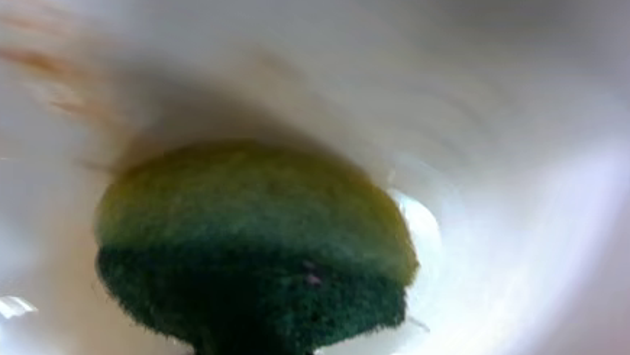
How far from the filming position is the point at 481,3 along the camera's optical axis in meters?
0.087

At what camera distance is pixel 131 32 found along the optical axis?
66 mm

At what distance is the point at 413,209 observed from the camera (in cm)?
10.2

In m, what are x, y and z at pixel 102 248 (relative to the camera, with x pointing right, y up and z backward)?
(-0.037, -0.012, -0.078)

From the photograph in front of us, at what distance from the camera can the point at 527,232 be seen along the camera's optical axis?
0.385ft

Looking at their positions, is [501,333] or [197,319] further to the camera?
[501,333]

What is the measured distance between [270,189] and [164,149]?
1.9 cm

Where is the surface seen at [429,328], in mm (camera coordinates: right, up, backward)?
(28, -37, -121)

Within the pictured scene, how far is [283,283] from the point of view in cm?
7.6

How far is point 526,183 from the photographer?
11.0 cm

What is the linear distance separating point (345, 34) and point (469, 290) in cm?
7.3

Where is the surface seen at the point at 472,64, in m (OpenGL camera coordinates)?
(0.029, 0.021, -0.091)

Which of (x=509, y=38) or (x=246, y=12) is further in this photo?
(x=509, y=38)

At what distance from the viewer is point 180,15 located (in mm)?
68

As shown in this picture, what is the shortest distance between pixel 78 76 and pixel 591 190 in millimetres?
114

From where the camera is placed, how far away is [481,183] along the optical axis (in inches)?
4.15

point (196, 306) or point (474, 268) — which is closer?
point (196, 306)

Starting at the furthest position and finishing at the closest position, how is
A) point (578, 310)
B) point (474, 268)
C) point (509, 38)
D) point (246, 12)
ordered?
1. point (578, 310)
2. point (474, 268)
3. point (509, 38)
4. point (246, 12)

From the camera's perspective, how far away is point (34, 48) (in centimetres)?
6.2

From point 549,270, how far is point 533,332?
0.022 m

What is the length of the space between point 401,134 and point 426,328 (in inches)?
2.14

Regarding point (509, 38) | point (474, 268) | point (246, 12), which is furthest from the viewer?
point (474, 268)
